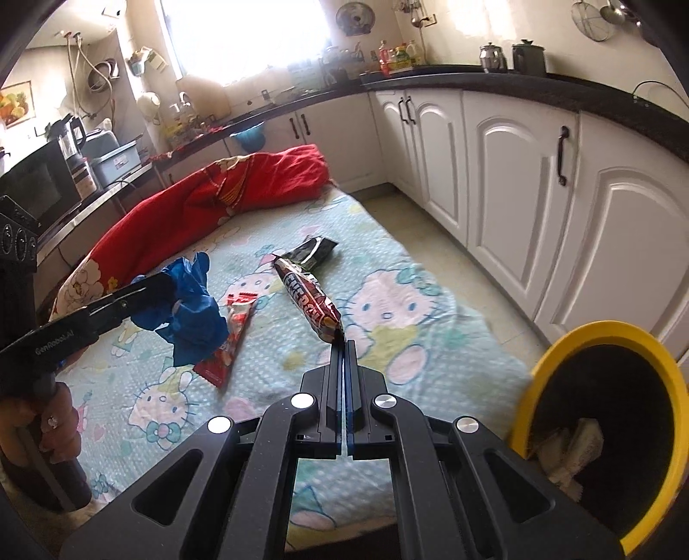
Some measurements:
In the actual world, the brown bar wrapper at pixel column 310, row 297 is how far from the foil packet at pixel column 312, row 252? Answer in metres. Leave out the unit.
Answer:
0.16
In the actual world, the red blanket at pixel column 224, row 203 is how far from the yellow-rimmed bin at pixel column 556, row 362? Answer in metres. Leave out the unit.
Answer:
0.56
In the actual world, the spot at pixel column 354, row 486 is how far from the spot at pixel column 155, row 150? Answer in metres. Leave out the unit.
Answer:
1.92
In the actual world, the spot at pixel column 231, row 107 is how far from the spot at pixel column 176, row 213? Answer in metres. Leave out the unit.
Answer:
1.61
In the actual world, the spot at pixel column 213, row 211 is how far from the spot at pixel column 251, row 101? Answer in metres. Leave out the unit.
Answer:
1.59
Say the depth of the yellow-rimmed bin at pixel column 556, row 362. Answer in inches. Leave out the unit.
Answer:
7
